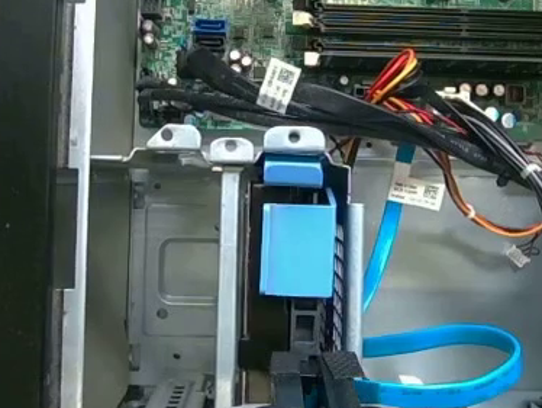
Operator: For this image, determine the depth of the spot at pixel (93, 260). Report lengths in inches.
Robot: Around 9.6 in.
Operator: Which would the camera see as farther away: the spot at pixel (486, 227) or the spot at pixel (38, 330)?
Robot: Probably the spot at pixel (486, 227).
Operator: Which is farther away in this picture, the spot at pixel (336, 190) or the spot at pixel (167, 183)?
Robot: The spot at pixel (167, 183) is more distant.
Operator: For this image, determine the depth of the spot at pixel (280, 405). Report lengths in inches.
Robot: Approximately 5.2 in.
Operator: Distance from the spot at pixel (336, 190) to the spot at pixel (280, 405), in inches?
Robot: Straight line: 2.7 in.
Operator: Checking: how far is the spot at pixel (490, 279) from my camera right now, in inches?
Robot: The depth is 12.9 in.
